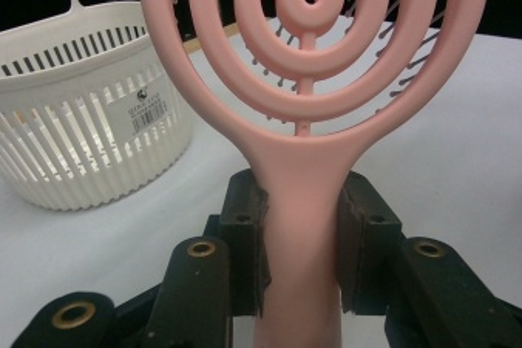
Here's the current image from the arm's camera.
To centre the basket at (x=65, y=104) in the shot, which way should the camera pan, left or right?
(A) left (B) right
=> (A)
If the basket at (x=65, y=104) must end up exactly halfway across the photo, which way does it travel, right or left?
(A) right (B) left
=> (A)
